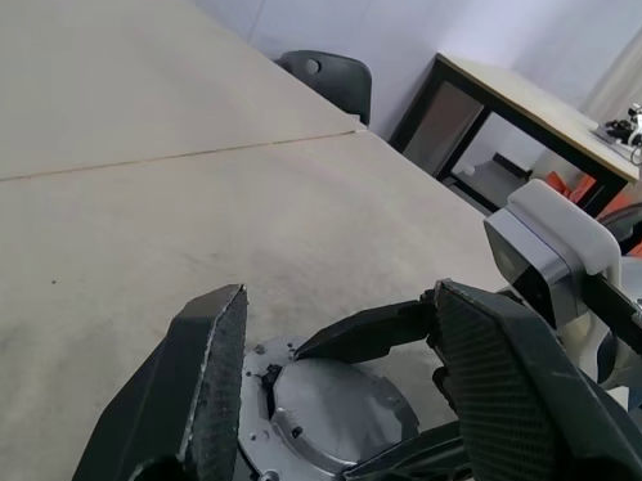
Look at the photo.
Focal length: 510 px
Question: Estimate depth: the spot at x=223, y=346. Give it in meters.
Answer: 0.079

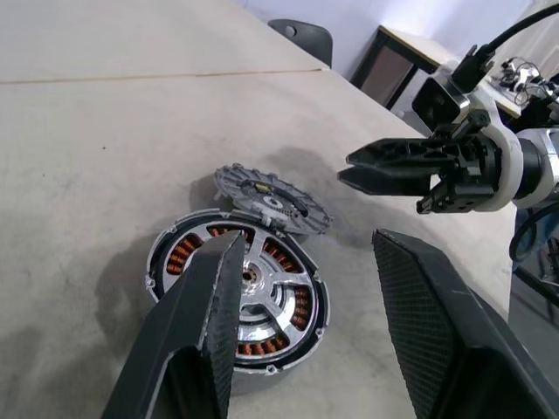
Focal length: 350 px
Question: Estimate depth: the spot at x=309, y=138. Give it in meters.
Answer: 0.385

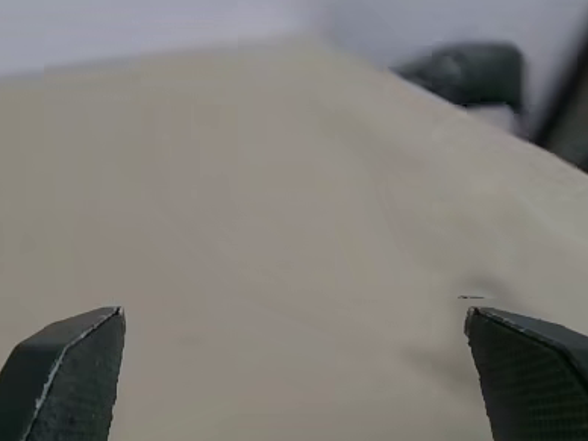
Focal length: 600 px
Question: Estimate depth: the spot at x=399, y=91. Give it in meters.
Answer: 0.829

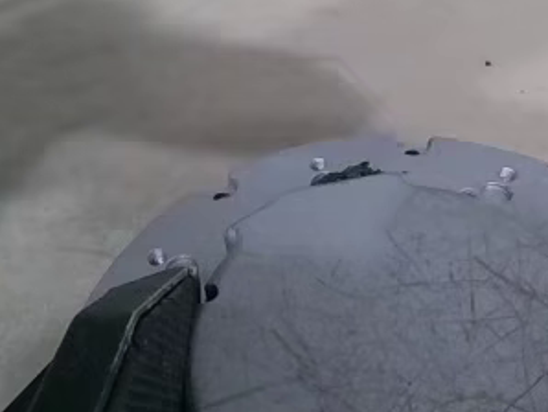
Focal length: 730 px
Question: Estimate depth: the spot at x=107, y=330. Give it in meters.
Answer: 0.080

